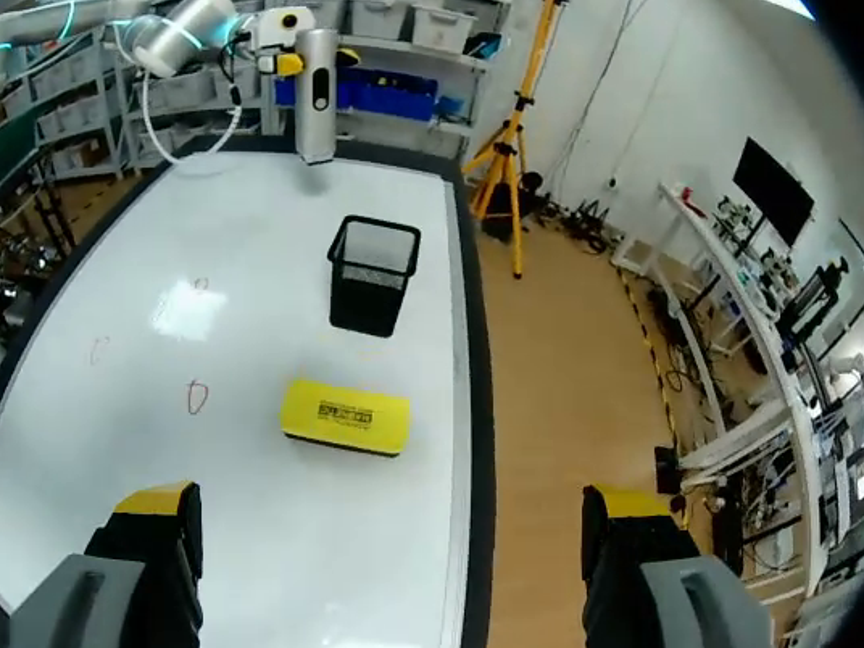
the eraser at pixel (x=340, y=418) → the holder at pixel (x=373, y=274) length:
5 in
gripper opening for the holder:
3 in
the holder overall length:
5 in
